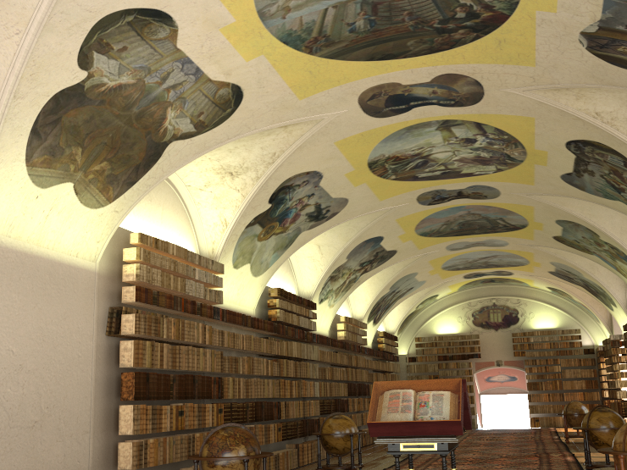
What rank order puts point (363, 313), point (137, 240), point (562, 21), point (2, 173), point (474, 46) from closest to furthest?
1. point (2, 173)
2. point (562, 21)
3. point (474, 46)
4. point (137, 240)
5. point (363, 313)

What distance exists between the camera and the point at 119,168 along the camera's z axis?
12.5m

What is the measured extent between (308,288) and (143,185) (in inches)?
477

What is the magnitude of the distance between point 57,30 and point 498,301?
112 ft

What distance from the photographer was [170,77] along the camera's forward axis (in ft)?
38.0

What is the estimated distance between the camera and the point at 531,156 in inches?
701

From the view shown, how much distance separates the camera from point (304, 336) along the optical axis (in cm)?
2296

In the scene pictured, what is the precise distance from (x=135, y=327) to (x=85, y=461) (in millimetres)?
2342

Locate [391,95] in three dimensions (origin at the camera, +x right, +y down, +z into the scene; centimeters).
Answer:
(153, -272, 1459)

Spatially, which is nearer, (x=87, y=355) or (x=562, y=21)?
(x=562, y=21)

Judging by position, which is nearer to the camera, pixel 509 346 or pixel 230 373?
pixel 230 373

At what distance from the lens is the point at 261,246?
19.1 meters

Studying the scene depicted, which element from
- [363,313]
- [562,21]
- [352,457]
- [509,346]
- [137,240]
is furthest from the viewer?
[509,346]

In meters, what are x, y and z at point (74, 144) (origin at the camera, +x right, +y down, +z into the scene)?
(-3.60, -1.36, 11.28)

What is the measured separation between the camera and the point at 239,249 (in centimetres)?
1816

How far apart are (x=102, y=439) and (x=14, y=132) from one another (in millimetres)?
5639

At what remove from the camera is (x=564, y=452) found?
21.8 metres

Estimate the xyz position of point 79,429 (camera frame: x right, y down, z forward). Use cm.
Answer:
(-377, 314, 1214)

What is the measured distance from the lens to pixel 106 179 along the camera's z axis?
40.7ft

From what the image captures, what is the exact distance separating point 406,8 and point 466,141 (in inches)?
256

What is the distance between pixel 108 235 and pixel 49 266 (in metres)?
1.61

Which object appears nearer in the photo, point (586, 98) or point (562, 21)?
point (562, 21)

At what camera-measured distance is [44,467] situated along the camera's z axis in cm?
1121
